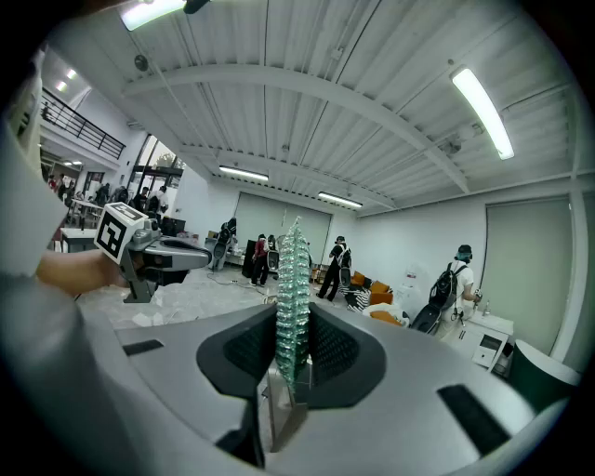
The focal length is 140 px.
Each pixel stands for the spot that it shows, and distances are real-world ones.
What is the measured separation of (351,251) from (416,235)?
8.708 feet

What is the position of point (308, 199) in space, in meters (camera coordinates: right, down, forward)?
(0.374, -1.285, 4.911)

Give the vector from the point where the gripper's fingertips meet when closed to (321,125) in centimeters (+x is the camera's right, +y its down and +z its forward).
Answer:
(32.5, -154.8, 149.2)

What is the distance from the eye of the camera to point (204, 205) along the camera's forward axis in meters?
4.311

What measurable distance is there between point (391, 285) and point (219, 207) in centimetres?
568.5

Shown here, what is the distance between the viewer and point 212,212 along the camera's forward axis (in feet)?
14.356

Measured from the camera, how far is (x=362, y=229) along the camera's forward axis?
4815mm

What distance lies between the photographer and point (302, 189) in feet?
14.017

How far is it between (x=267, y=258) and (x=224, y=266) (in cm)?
176.4

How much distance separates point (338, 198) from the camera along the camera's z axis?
325.0cm

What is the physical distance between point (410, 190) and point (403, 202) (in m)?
0.552

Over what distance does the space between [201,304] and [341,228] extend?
15.703ft

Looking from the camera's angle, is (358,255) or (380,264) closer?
(380,264)

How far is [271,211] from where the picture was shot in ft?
15.844

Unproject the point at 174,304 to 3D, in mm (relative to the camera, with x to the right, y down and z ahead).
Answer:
(-1836, 1032, 1554)

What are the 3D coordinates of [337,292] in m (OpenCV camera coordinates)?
(1.214, 1.769, 4.068)

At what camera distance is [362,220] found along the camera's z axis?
489.9 cm

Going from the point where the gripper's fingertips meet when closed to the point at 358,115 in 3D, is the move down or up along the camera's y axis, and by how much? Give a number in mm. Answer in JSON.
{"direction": "up", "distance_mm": 1471}

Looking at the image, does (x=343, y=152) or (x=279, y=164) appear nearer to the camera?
(x=343, y=152)

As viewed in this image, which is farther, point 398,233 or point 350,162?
point 398,233

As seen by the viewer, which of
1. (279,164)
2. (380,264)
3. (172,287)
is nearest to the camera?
(172,287)

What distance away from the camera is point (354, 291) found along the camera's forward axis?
11.299 ft

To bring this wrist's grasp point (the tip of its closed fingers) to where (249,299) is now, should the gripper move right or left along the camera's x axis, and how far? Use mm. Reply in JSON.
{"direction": "left", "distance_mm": 948}

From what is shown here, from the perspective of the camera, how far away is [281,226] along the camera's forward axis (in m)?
4.889

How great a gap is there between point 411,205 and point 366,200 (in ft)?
4.304

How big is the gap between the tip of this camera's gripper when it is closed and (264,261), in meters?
3.465

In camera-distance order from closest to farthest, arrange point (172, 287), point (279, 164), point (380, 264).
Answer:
point (172, 287)
point (279, 164)
point (380, 264)
